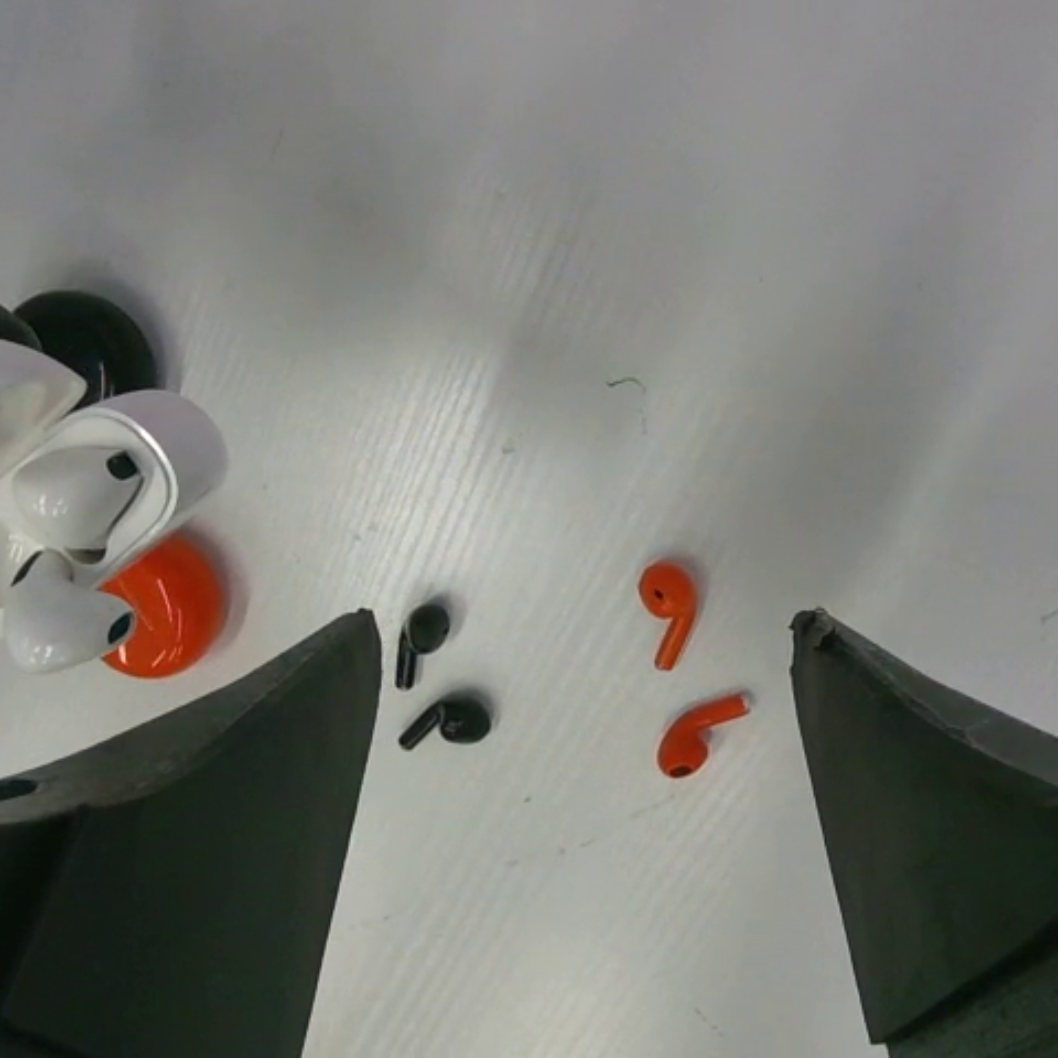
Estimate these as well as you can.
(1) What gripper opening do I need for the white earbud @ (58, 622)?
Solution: 16 mm
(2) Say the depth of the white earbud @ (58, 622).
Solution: 119 mm
